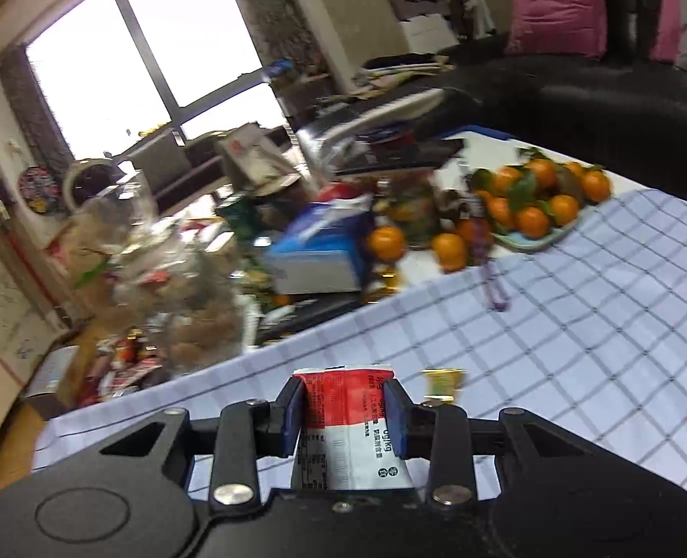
Locate the blue tissue box with one point. Write N/A for anything that's not in the picture. (x=320, y=248)
Less than 4.3 m between the lens and point (x=73, y=124)? Answer yes or no. yes
Where in the image can you see a checked tablecloth? Write N/A for anything that's not in the picture. (x=611, y=344)
depth from camera for the small yellow candy
Use m. Write N/A for anything that's not in the picture. 0.275
What is the distance between the camera and point (x=192, y=302)? Use m. 0.411
Kindly provide the distance between point (x=289, y=67) and the black sofa located at (x=611, y=97). Use m. Write N/A for anything that's not in the picture. 1.708
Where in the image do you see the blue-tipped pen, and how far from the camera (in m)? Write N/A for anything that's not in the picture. N/A
